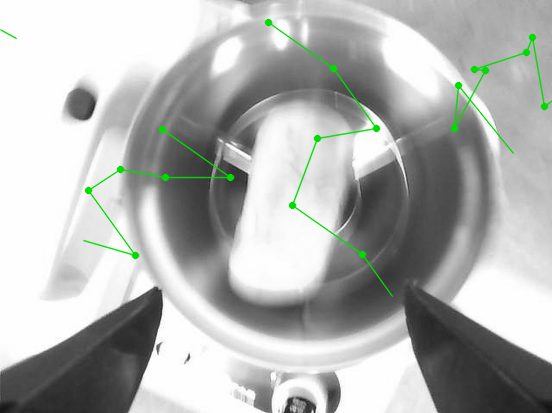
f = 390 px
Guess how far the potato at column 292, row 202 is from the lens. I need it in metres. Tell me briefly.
About 0.165 m from the camera.
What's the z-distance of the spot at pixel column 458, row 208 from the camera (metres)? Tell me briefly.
Close to 0.168 m.
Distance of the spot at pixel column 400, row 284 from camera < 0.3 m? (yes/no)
Yes
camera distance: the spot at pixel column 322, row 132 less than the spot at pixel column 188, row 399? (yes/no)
Yes
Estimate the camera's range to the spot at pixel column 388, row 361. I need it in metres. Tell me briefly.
About 0.246 m from the camera.
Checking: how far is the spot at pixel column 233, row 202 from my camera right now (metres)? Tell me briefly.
Its depth is about 0.218 m.
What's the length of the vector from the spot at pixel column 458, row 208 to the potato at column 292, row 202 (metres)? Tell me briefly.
~0.071 m
